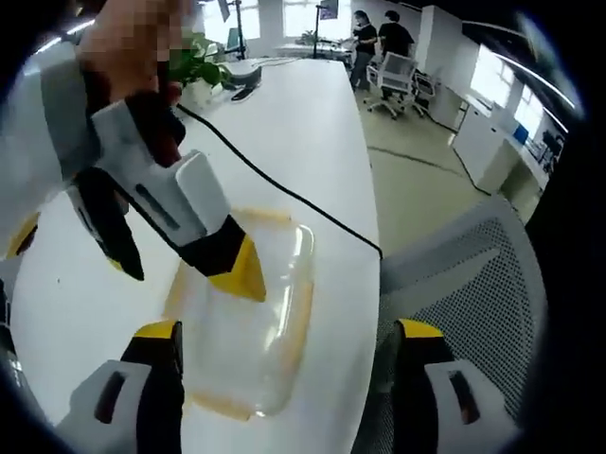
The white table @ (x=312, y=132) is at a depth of 16.1 in.
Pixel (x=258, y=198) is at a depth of 11.7 in.
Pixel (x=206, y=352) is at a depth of 6.9 in.
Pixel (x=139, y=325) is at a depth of 7.0 in.
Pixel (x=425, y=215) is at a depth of 51.9 in.
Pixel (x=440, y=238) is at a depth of 6.6 in.
